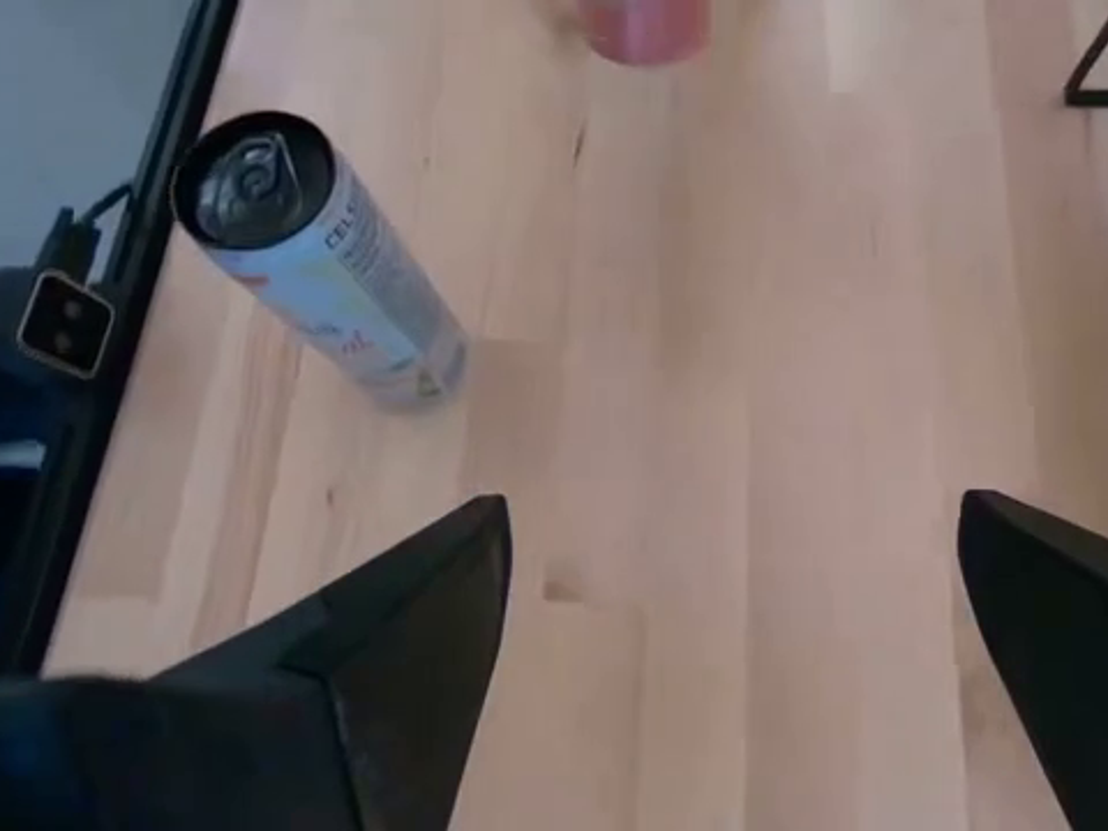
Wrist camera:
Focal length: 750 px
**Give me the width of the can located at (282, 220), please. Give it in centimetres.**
Close to 5.0 cm.

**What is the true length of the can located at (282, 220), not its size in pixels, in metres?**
0.150 m or so.

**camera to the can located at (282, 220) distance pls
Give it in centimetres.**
Around 23.9 cm.

